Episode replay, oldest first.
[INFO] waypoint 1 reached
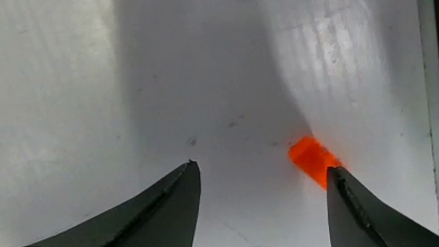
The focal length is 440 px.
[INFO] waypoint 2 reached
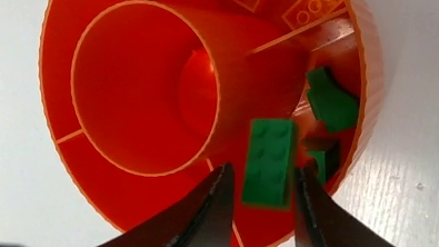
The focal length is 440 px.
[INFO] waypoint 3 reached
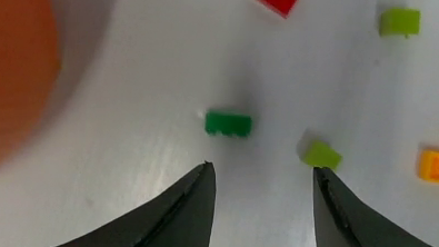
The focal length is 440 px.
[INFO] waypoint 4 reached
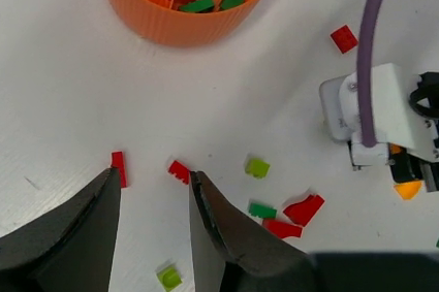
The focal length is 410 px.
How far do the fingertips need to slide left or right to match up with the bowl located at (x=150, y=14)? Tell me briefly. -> 0.011 m to the left, more or less.
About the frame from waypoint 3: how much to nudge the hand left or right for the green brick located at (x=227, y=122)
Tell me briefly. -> Probably 0.022 m to the left.
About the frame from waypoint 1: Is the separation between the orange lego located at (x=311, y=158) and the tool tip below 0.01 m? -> no
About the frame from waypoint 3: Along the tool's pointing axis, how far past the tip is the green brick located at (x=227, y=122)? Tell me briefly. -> 0.060 m or so.
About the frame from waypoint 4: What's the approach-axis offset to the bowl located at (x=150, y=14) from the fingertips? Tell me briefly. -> Approximately 0.183 m.
